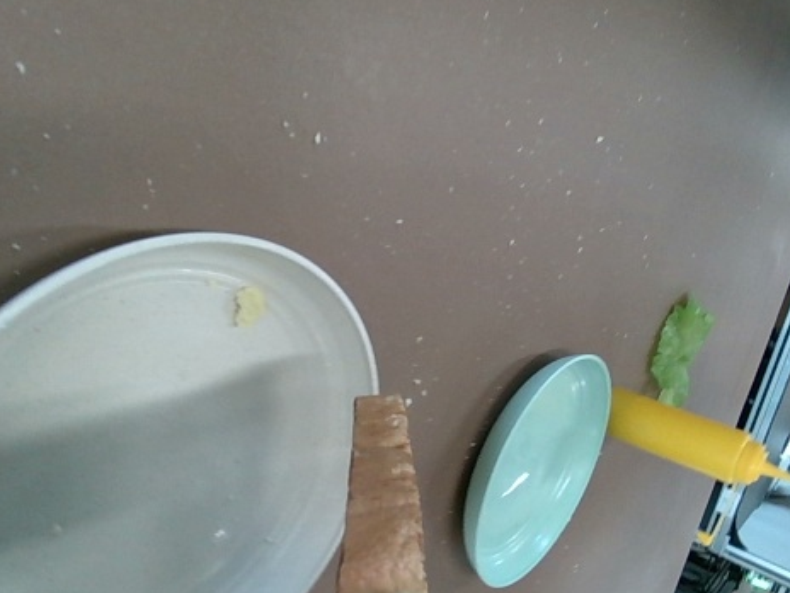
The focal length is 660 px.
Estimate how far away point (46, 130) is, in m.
0.189
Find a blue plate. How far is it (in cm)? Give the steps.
Position in the image: (542, 450)
Opposite edges: (484, 581), (584, 355)
Apparent span = sqrt((584 - 484)**2 + (581 - 355)**2) = 247 px
True span ~ 19.0 cm
Distance from the camera = focal length * true span / apparent span = 660 * 19.0 / 247 = 50.8 cm
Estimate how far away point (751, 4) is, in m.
0.597
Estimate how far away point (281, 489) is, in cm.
30.3
